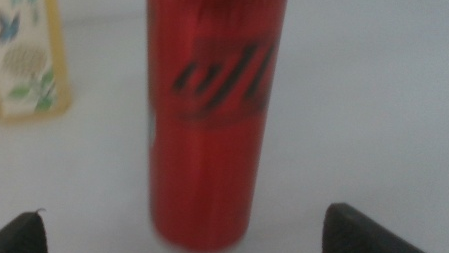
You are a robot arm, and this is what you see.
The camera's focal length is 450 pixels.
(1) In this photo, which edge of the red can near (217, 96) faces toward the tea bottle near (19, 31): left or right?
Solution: left
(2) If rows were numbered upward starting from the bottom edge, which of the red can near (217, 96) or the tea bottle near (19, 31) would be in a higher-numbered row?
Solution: the tea bottle
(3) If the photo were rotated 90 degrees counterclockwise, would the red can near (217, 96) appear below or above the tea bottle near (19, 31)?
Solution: above
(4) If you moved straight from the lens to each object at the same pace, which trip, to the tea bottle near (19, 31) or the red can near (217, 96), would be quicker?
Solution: the red can
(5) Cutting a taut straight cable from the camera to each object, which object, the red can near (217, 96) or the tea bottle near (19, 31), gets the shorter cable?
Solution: the red can
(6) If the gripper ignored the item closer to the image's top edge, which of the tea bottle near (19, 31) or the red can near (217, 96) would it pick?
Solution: the red can
